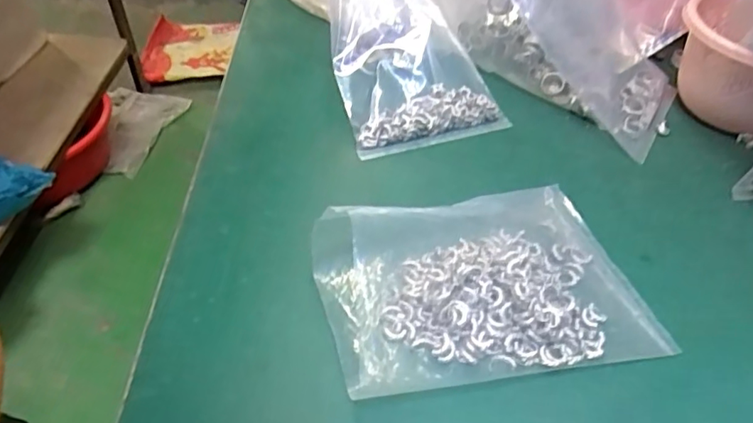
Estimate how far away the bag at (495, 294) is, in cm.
34.5
